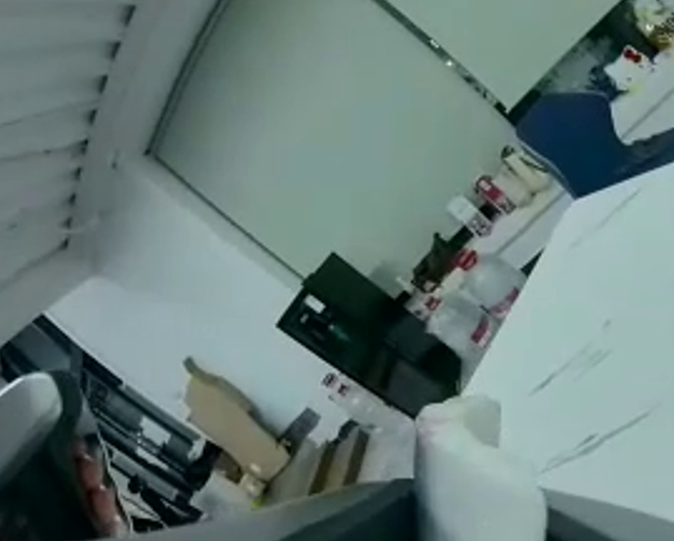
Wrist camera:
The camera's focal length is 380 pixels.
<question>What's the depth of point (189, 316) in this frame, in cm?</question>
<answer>343.4 cm.</answer>
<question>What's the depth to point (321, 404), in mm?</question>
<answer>3410 mm.</answer>
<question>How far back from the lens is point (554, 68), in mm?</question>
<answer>1942 mm.</answer>
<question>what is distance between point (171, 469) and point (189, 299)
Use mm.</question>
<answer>4157 mm.</answer>
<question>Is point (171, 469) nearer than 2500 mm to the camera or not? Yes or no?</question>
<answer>No.</answer>
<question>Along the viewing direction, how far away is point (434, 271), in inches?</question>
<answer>97.9 in.</answer>
